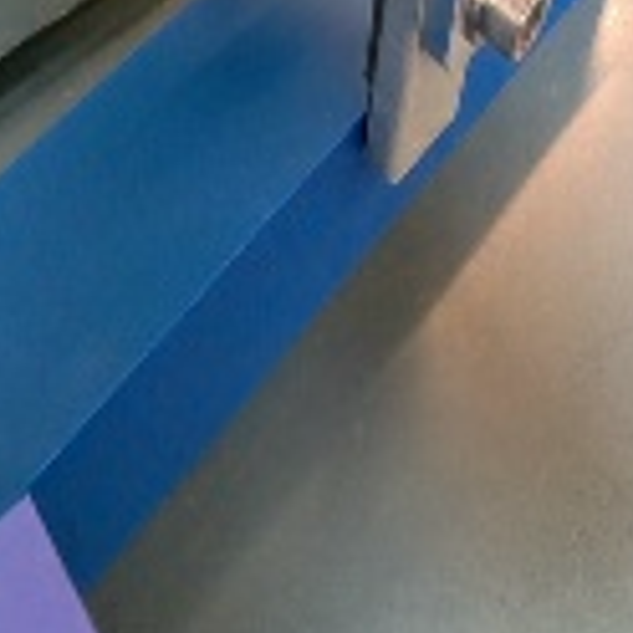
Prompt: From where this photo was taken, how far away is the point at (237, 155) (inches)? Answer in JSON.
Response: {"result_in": 6}

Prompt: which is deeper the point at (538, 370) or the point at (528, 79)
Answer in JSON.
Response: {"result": "point at (528, 79)"}

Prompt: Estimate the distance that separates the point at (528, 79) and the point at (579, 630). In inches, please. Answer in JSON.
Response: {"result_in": 4}

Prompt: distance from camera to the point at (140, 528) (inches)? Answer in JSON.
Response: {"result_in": 6}

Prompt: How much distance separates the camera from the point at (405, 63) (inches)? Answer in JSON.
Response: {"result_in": 5}

